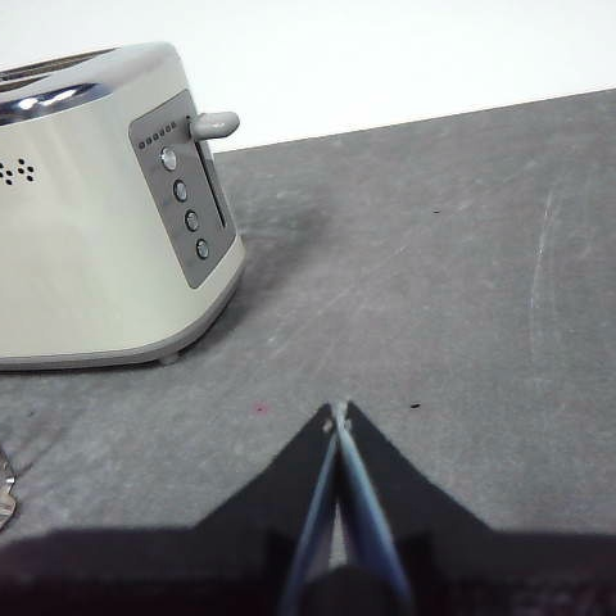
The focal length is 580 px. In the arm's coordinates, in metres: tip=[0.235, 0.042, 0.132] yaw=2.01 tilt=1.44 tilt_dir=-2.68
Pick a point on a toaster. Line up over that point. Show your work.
Toaster: at (58, 232)
Where the gripper would land: below the picture
Gap right in the picture: about -0.164 m
Gap up in the picture: about 0.214 m
Picture right, in the arm's axes = (cos(yaw), sin(yaw)) = (cos(2.01), sin(2.01)) = (-0.425, 0.905)
Picture up, in the arm's axes = (-sin(yaw), cos(yaw)) = (-0.905, -0.425)
Move = gap right * picture right + gap up * picture up = -0.164 * (-0.425, 0.905) + 0.214 * (-0.905, -0.425) = (-0.124, -0.239) m
Goal = tip + move = (0.235, 0.042) + (-0.124, -0.239) = (0.111, -0.197) m
Length of the move = sqrt((-0.124)^2 + (-0.239)^2) = 0.269 m
Lined up before moving (within 0.02 m)? 0.269 >= 0.02, so no
